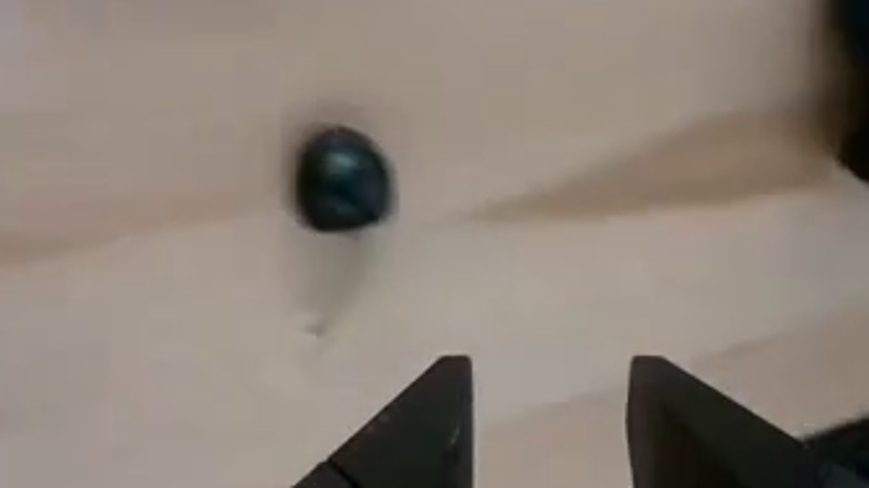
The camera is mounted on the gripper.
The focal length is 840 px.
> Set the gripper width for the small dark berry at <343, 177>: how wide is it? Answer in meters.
approx. 0.023 metres
